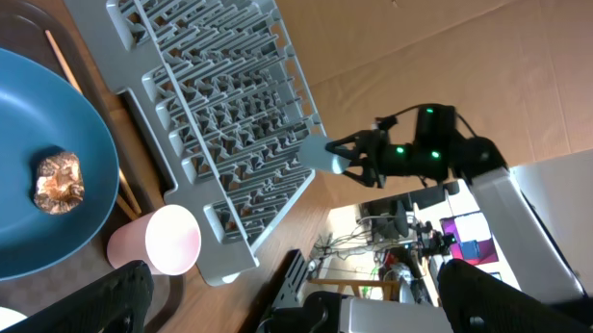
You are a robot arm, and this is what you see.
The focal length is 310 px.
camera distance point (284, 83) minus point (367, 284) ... -1.572 meters
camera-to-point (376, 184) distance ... 0.588 meters
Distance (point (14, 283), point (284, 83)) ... 0.676 meters
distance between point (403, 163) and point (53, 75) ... 0.483 meters
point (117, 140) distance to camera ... 0.397 meters
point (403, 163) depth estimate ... 0.525 meters
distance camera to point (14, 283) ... 0.280 meters
